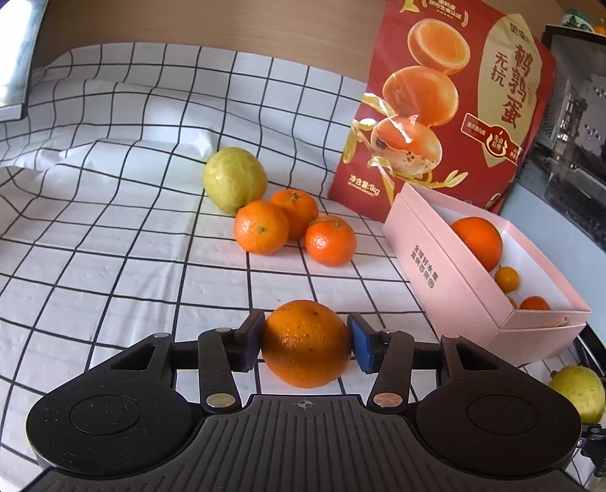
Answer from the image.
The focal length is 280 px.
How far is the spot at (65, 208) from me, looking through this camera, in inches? 7.9 inches
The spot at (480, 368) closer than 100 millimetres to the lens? yes
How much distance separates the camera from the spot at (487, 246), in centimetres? 25.1 centimetres
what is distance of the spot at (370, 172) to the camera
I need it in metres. 0.326 metres
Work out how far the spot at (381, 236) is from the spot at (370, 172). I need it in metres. 0.079 metres
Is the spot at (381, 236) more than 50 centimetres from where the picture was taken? no
